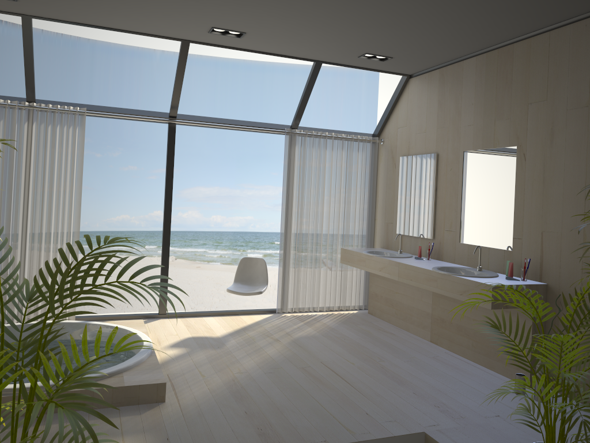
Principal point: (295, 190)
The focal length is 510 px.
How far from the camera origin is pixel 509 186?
4276 millimetres

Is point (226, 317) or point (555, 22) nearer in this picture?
point (555, 22)

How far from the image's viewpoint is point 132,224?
1506 centimetres

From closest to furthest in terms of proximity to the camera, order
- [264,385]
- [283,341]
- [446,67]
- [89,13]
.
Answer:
[264,385], [89,13], [283,341], [446,67]

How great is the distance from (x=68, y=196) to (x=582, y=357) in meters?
4.44

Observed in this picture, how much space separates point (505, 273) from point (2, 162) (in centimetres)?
459

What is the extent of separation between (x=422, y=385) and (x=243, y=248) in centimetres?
1244

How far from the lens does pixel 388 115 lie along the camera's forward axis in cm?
604

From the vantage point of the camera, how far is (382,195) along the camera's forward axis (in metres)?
6.12

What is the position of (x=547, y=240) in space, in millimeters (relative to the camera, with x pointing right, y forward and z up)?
(1922, 3889, -381)

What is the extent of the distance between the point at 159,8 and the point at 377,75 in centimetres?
1305

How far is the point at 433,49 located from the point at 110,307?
13.0 metres

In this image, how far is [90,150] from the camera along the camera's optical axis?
14567 mm

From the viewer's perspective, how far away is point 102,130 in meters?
14.7

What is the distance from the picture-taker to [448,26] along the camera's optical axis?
160 inches

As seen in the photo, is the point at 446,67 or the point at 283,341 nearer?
the point at 283,341

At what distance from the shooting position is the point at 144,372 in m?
3.39

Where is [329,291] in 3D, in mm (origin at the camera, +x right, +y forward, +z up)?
(406, 5934, -1171)

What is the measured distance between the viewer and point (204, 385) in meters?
3.55

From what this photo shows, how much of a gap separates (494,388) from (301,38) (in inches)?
128

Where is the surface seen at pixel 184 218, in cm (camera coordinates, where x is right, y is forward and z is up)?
(-336, 1555, -84)

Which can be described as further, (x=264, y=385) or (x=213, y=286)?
(x=213, y=286)

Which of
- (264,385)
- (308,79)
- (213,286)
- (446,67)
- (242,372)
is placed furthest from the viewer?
(213,286)
